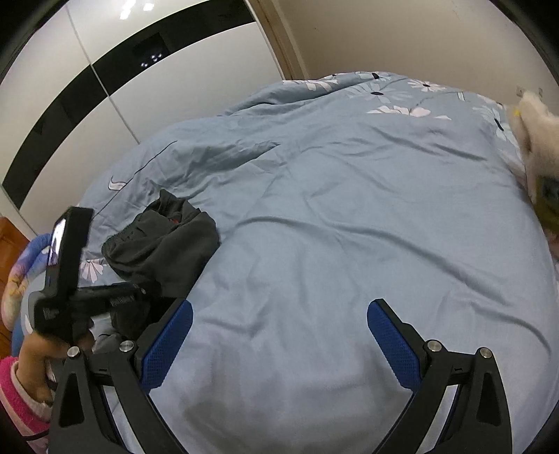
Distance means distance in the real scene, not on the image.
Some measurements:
Quick check: how far is the point at (236, 382) from the point at (317, 420)?
approximately 0.066 m
Quick check: how far is the point at (319, 281) from the point at (409, 167)?
approximately 0.208 m
Quick check: how far is the point at (287, 362) from the point at (211, 401)?
approximately 0.068 m
Is the point at (317, 420) at a shallower depth than the point at (172, 106)?
yes
Distance of the point at (409, 167) from the lens?
approximately 0.244 m
How far away does the point at (319, 281) sit from the point where this was shot?
approximately 0.177 m
